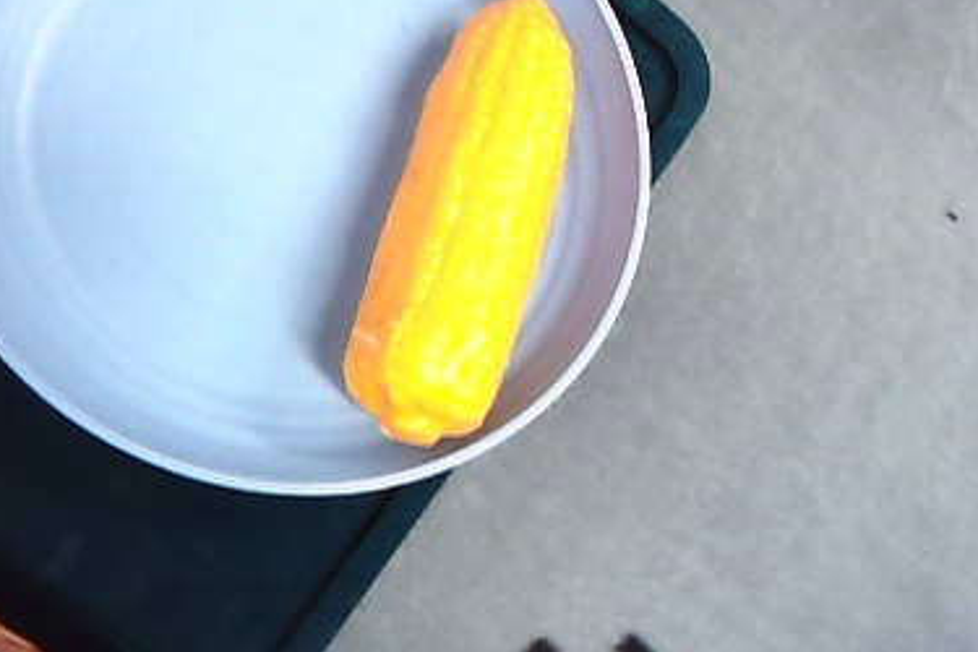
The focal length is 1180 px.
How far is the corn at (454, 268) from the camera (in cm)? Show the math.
Physical span ≈ 14.0 cm
Edges: (398, 438), (544, 0)
Span in pixels = √((544 − 398)² + (438 − 0)²) = 462 px
Distance = focal length × physical span / span in pixels = 1180 × 14.0 / 462 = 35.8 cm
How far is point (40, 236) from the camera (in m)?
0.325
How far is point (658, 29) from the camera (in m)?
0.395
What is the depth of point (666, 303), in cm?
39.2
